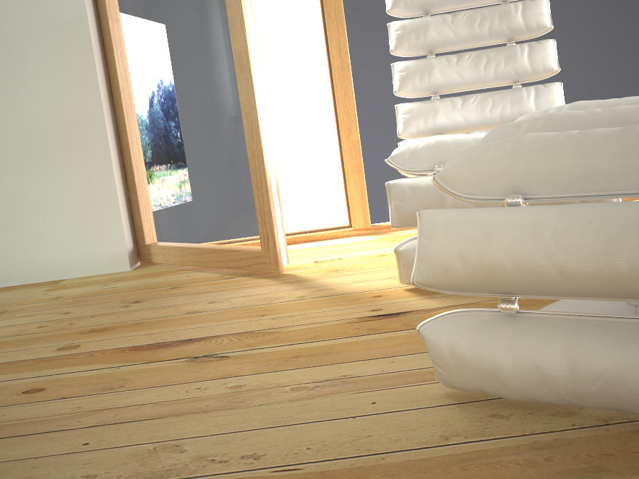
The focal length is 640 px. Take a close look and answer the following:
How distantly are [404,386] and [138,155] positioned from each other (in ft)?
6.19

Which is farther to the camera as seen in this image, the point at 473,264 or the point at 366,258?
the point at 366,258

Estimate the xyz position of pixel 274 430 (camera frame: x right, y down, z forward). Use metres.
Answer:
(-0.07, 0.29, 1.00)

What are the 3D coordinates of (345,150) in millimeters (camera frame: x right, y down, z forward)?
(109, -378, 2706)

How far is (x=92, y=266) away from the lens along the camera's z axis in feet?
8.79

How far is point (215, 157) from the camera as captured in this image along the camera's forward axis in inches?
89.0

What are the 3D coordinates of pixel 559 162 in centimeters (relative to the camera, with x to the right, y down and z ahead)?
(35, -11, 92)

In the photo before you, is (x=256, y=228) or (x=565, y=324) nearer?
(x=565, y=324)

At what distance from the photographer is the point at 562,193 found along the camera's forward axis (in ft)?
3.05

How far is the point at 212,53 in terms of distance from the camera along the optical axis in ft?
7.06

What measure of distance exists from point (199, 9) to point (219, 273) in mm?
927

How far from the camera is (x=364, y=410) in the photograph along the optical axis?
3.36 feet

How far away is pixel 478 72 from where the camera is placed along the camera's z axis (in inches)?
84.9

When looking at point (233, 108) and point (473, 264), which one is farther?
point (233, 108)

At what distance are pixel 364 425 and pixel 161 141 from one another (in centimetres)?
180

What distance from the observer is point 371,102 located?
8.83 feet

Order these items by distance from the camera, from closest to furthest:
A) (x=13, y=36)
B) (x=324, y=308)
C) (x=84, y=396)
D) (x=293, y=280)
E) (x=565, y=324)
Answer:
1. (x=565, y=324)
2. (x=84, y=396)
3. (x=324, y=308)
4. (x=293, y=280)
5. (x=13, y=36)

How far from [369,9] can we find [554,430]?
2.15 metres

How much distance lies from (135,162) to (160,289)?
2.36 ft

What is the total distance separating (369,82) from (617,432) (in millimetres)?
2061

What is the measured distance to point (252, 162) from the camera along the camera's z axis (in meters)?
2.09

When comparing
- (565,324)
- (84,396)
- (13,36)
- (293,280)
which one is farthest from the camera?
(13,36)

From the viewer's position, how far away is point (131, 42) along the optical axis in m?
2.52
